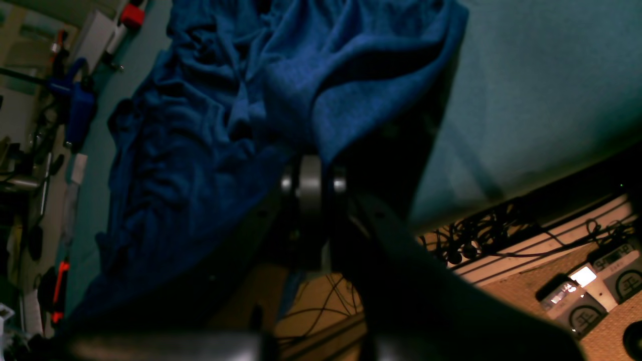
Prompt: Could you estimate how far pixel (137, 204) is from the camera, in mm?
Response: Roughly 387mm from the viewpoint.

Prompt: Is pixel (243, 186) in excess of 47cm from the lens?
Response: no

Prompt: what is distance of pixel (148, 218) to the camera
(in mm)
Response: Depth: 356mm.

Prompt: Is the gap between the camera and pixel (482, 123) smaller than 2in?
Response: no

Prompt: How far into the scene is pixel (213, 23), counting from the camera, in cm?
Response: It's roughly 32.3cm from the lens.

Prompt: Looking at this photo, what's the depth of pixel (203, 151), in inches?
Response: Close to 12.1in.

